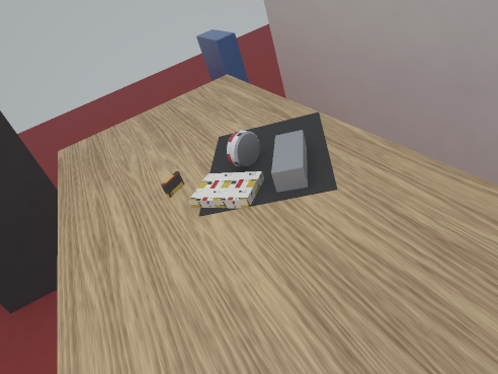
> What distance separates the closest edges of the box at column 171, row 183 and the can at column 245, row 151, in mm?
127 mm
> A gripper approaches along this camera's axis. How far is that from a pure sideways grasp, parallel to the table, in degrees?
32°
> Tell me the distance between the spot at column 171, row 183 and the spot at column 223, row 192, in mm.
159 mm
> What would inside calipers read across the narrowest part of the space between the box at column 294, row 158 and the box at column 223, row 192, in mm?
31 mm
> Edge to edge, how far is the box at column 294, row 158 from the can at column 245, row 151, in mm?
41 mm
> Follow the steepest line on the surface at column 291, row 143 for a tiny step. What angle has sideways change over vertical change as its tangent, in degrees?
90°
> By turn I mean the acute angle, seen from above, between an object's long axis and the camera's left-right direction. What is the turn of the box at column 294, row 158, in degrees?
84°
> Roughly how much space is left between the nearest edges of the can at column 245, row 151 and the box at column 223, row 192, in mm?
25 mm
